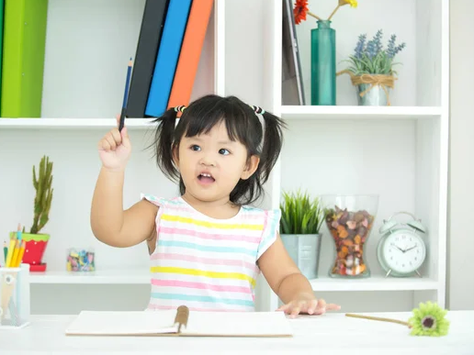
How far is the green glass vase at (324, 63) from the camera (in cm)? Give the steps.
Edge pixels: (323, 20), (322, 105)
Physical size parallel to the image plane ≈ 23.8 cm
Size in pixels = √((323 - 322)² + (105 - 20)²) = 85 px
Focal length ≈ 710 px
Depth = focal length × physical size / size in pixels = 710 × 23.8 / 85 = 198.8 cm
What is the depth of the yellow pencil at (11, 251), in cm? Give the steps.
Edge pixels: (13, 239), (6, 267)
Physical size parallel to the image plane ≈ 4.2 cm
Size in pixels = √((13 - 6)² + (267 - 239)²) = 29 px
Depth = focal length × physical size / size in pixels = 710 × 4.2 / 29 = 102.8 cm
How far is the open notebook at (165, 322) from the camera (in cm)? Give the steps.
Edge pixels: (72, 321), (288, 321)
Physical size parallel to the image plane ≈ 29.1 cm
Size in pixels = 288 - 72 = 216 px
Depth = focal length × physical size / size in pixels = 710 × 29.1 / 216 = 95.7 cm
